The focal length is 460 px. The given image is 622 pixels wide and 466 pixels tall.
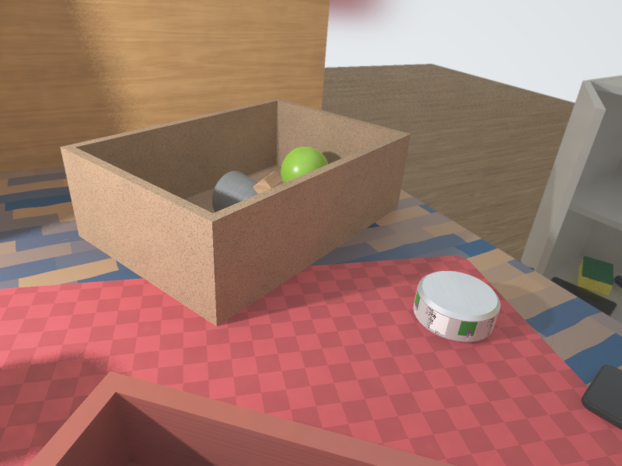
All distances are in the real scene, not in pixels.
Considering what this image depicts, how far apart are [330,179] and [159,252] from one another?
20.8 centimetres

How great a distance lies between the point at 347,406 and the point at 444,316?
0.450ft

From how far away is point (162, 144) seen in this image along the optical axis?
25.07 inches

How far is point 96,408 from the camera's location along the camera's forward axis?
28.4 centimetres

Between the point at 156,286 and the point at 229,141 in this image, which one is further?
the point at 229,141

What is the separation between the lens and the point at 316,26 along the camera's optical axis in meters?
0.903

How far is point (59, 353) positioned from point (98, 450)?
0.164m

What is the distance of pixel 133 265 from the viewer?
53.1cm

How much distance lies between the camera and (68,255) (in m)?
0.558

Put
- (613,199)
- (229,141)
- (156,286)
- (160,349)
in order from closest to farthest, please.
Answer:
(160,349), (156,286), (229,141), (613,199)

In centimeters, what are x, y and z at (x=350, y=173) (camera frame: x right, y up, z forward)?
(4.9, 7.4, 57.3)

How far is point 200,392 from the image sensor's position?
39.3cm

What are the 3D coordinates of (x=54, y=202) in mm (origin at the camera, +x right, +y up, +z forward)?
(-373, 45, 673)

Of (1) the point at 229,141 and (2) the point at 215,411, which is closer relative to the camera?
(2) the point at 215,411

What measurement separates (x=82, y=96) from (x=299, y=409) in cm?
64.1

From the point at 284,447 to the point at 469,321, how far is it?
24.7 cm

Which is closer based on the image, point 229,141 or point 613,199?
point 229,141

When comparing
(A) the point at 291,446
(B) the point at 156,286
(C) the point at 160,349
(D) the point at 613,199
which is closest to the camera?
(A) the point at 291,446

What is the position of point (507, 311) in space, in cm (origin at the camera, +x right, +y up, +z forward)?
(22.0, -8.8, 51.8)

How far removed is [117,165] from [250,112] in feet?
0.799

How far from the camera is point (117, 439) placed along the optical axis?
0.310 meters

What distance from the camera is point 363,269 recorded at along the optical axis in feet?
1.878

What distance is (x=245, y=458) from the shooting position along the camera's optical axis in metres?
0.293
